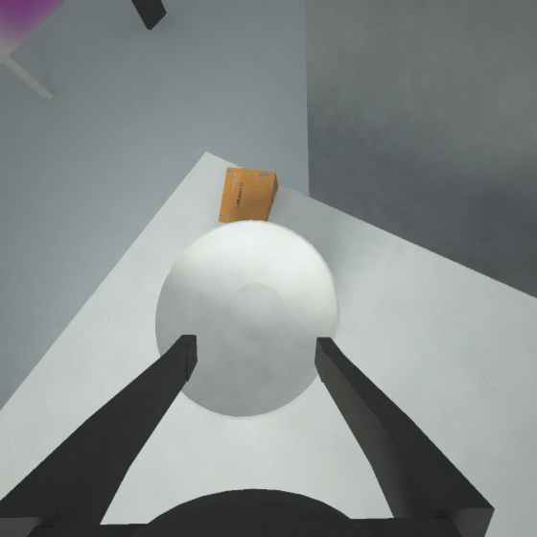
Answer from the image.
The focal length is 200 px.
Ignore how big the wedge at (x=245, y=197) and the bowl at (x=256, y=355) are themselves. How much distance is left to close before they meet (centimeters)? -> About 4.1 centimeters
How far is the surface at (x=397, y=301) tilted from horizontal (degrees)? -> About 0 deg
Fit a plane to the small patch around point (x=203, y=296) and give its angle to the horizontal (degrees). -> About 33 deg
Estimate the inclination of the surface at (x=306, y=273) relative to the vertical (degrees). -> About 46 deg
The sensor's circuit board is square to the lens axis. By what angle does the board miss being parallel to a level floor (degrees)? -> About 20 deg
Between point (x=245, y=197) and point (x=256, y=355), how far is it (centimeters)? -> About 21.0 centimeters
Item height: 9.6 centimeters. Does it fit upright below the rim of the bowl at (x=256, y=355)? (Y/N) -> N
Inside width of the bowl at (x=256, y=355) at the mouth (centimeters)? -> About 18.2 centimeters
